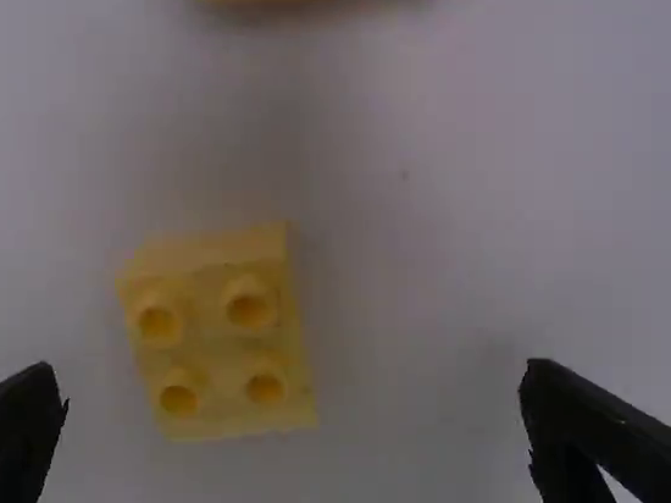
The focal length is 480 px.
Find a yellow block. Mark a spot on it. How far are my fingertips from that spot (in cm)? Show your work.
Where the fingertips would meet: at (293, 387), depth ≈ 9.5 cm
Yellow block: at (222, 338), depth ≈ 8.8 cm
Forward = object depth − fingertip depth = 8.8 − 9.5 = -0.7 cm
Right of the fingertips ≈ -1.3 cm
Down from the fingertips ≈ -1.2 cm
Straight-line distance = √(forward² + right² + down²) = √((-0.7)² + (-1.3)² + (-1.2)²) = 1.9 cm
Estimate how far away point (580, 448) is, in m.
0.077
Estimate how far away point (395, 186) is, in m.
0.100
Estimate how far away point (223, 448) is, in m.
0.121
